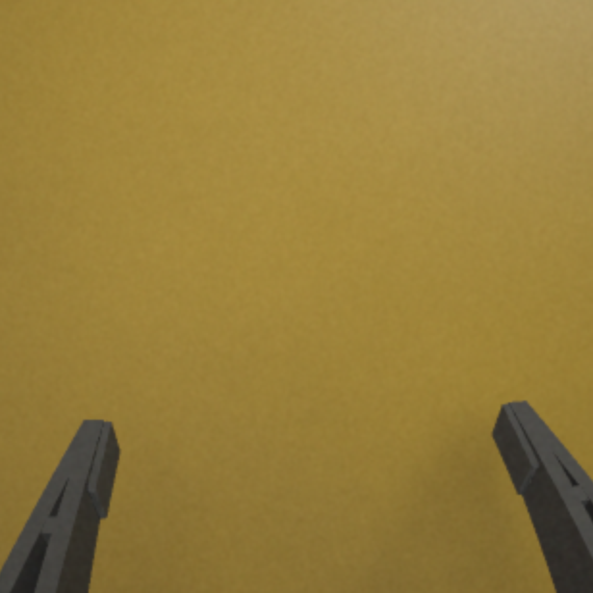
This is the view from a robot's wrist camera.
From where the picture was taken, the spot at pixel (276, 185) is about 4.9 inches away.
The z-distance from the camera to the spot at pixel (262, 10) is 4.5 inches.
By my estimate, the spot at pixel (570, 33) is 3.8 inches from the camera.
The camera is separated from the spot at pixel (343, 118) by 4.5 inches.
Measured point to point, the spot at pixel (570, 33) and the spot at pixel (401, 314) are 3.0 inches apart.
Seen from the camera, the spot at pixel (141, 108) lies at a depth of 5.0 inches.
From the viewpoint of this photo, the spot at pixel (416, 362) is 4.9 inches away.
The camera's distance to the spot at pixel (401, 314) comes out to 4.8 inches.
